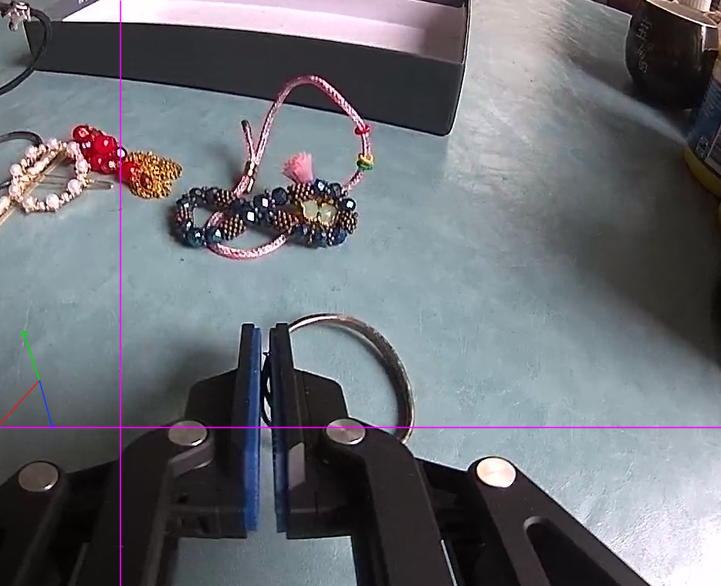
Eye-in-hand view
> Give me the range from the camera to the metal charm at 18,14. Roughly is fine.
The camera is 13 cm from the metal charm at 18,14.
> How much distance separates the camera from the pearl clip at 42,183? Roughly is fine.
About 18 cm from the camera.
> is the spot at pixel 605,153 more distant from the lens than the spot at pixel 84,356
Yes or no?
yes
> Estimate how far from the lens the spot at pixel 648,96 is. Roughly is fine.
Approximately 32 cm.
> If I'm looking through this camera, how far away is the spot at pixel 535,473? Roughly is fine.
It's roughly 13 cm from the lens.
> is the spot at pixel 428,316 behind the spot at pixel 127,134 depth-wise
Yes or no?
no
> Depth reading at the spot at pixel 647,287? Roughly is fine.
18 cm from the camera.
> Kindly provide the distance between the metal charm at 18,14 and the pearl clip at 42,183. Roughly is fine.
The distance is about 8 cm.
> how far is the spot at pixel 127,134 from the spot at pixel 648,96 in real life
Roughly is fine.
Just about 39 cm.
